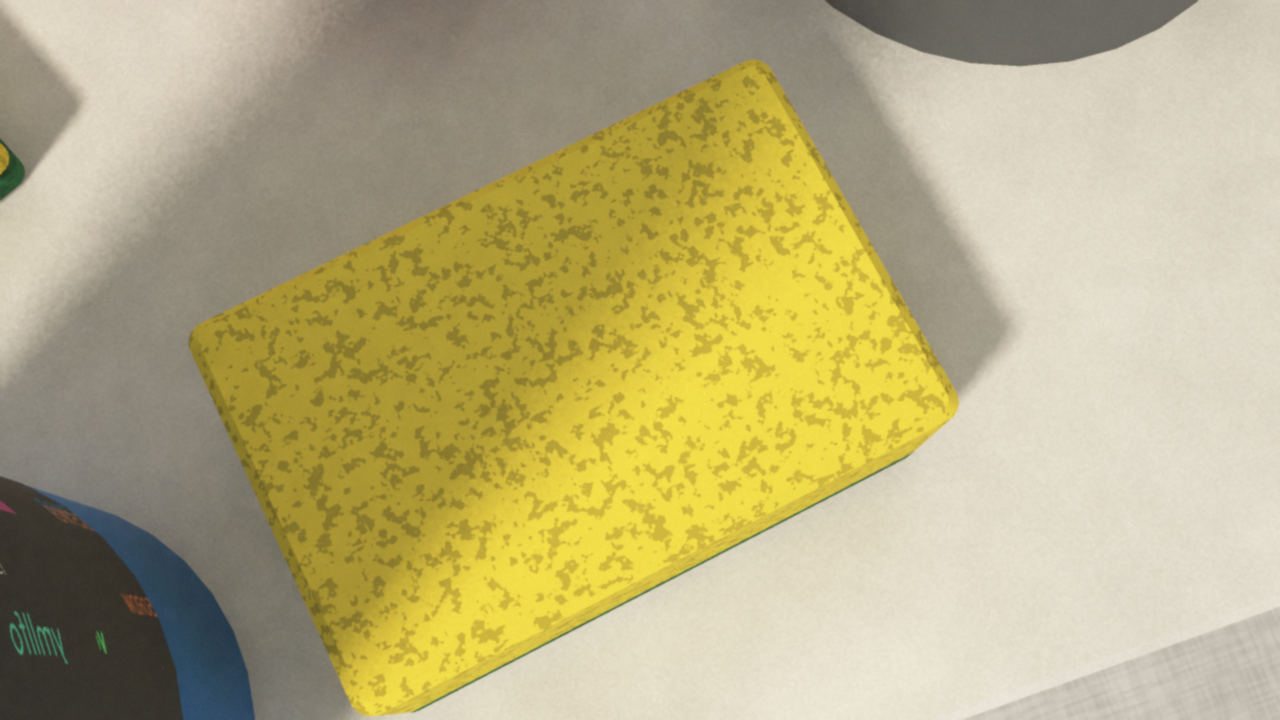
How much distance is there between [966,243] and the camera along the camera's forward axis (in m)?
0.27

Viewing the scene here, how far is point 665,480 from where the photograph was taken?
0.717 ft

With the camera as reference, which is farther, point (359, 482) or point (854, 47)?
point (854, 47)

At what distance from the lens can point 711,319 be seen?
0.22 metres

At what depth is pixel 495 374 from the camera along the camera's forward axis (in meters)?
0.22

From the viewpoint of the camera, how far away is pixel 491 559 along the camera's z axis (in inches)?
8.50

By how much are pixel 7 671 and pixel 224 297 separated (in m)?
0.12

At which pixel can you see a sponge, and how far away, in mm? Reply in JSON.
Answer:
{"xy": [569, 388], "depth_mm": 222}

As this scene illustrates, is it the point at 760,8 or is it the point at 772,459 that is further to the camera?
the point at 760,8

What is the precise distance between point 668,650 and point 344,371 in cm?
7.7

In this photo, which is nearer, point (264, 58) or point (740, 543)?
point (740, 543)

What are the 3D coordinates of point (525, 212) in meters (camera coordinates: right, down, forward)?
(-0.018, -0.023, 0.228)

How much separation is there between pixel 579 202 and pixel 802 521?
7.2 centimetres

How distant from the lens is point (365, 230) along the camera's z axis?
10.64 inches

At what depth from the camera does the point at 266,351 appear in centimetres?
22.3

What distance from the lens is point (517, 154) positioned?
273 mm

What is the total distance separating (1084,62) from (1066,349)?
5.7 centimetres

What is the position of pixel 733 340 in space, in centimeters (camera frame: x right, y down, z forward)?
(1.4, -0.3, 22.3)
